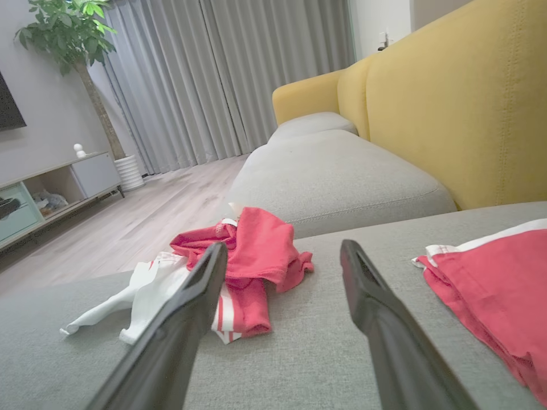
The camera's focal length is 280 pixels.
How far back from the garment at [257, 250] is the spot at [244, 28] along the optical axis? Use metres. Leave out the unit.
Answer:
2.98
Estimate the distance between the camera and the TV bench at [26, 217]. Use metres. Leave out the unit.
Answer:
1.95
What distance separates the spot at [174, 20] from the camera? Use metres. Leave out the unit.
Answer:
3.32
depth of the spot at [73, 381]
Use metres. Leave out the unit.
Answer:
0.24
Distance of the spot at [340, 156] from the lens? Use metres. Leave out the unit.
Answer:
0.86
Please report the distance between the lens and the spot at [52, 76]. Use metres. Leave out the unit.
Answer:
2.82
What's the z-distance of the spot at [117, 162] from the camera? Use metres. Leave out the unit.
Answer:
3.08
